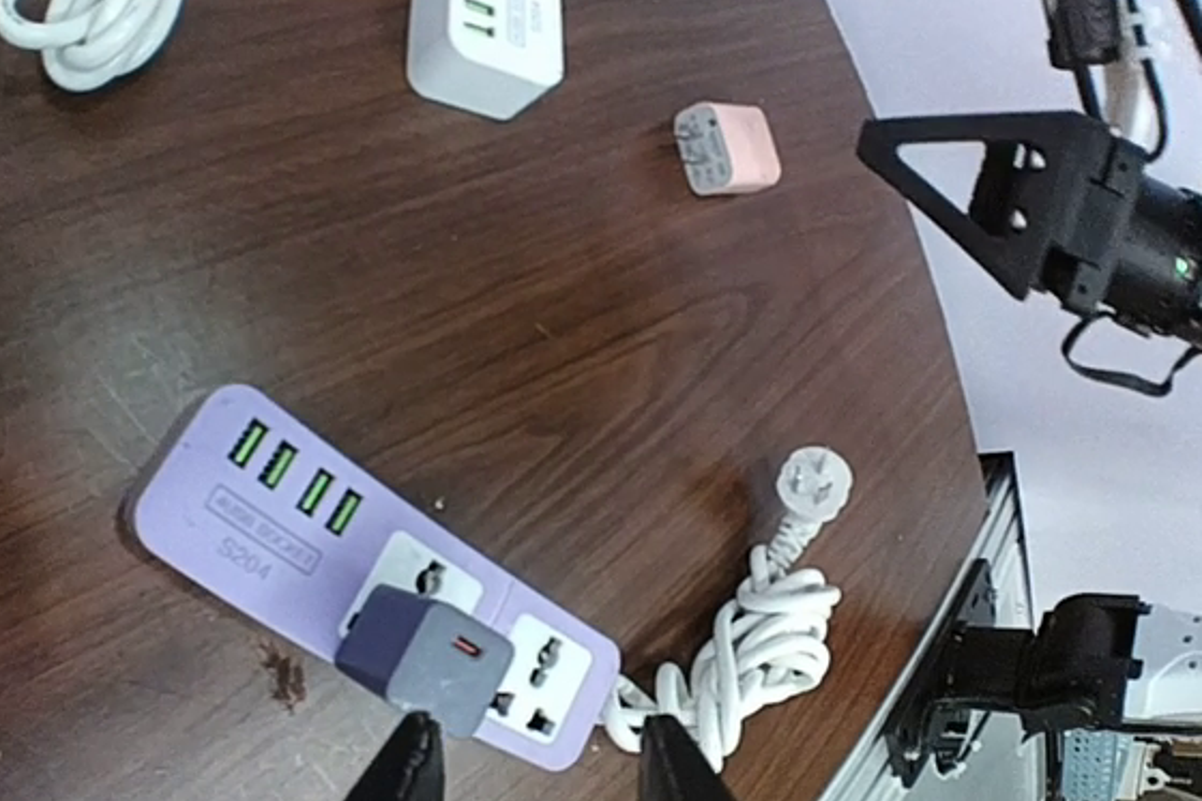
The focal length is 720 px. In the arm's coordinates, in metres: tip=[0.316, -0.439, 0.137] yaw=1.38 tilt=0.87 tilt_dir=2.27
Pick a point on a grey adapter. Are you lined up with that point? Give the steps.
Grey adapter: pixel (441, 651)
Going straight down, the gripper lands at: (311, 641)
Gap right in the picture ≈ 0.020 m
Gap up in the picture ≈ 0.002 m
Picture right, in the arm's axes = (cos(yaw), sin(yaw)) = (cos(1.38), sin(1.38)) = (0.190, 0.982)
Picture up, in the arm's axes = (-sin(yaw), cos(yaw)) = (-0.982, 0.190)
Move = gap right × picture right + gap up × picture up = 0.020 × (0.190, 0.982) + 0.002 × (-0.982, 0.190) = (0.002, 0.020) m
Target = tip + move = (0.316, -0.439) + (0.002, 0.020) = (0.318, -0.419) m
Distance to move = √(0.002² + 0.020²) = 0.02010 m
Lined up (within 0.02 m)? 0.02010 ≥ 0.02, so no
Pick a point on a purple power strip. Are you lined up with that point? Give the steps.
Purple power strip: pixel (258, 501)
Going straight down, the gripper lands at: (311, 641)
Gap right in the picture ≈ -0.015 m
Gap up in the picture ≈ 0.036 m
Picture right, in the arm's axes = (cos(yaw), sin(yaw)) = (cos(1.38), sin(1.38)) = (0.190, 0.982)
Picture up, in the arm's axes = (-sin(yaw), cos(yaw)) = (-0.982, 0.190)
Move = gap right × picture right + gap up × picture up = -0.015 × (0.190, 0.982) + 0.036 × (-0.982, 0.190) = (-0.038, -0.008) m
Target = tip + move = (0.316, -0.439) + (-0.038, -0.008) = (0.278, -0.447) m
Distance to move = √((-0.038)² + (-0.008)²) = 0.039 m
Lined up (within 0.02 m)? 0.039 ≥ 0.02, so no
